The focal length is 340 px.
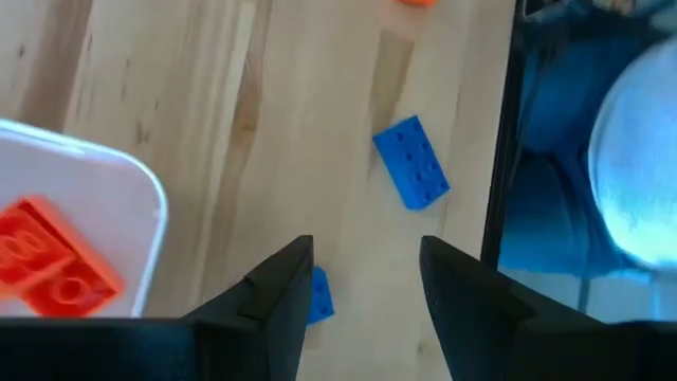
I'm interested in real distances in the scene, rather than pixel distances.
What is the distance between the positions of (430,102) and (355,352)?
8.00 inches

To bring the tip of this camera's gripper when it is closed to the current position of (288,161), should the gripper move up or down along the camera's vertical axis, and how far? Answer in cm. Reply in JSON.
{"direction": "up", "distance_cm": 4.1}

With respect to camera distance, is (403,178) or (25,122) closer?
(25,122)

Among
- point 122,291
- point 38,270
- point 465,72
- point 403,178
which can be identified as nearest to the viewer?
point 38,270

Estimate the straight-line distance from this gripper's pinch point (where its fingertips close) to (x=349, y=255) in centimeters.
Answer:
14.4

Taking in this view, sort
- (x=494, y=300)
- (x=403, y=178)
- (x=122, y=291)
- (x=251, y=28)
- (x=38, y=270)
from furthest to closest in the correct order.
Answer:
(x=403, y=178)
(x=251, y=28)
(x=122, y=291)
(x=38, y=270)
(x=494, y=300)

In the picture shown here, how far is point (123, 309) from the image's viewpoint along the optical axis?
0.194 m

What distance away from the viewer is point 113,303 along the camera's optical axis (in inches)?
7.55

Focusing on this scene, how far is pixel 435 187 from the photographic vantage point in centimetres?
25.4

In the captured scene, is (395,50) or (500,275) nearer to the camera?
(500,275)

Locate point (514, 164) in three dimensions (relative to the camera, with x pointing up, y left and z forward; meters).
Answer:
(0.027, -0.159, 0.312)

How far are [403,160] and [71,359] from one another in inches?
8.92

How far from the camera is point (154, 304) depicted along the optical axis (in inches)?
8.01

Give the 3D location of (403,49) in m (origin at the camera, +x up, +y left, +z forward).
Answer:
(0.112, -0.049, 0.265)

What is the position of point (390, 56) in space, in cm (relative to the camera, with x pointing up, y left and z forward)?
(10.5, -3.8, 26.1)

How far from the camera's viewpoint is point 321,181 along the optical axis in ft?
0.794

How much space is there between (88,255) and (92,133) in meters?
0.067

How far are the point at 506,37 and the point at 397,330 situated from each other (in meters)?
0.272

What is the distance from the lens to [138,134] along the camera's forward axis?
19.8 cm

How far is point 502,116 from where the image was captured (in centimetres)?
30.6

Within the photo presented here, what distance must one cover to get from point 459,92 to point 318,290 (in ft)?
0.648

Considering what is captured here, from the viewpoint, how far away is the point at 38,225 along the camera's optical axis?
0.542 feet

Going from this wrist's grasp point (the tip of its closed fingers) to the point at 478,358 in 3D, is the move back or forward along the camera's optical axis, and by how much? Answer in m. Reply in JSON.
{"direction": "back", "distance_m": 0.038}

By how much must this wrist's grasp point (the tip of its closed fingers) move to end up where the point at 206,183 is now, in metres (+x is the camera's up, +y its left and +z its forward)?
(0.025, 0.094, 0.104)

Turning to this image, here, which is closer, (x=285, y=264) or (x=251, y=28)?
(x=285, y=264)

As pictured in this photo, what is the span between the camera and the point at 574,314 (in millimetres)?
62

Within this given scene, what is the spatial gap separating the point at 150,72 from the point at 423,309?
0.256m
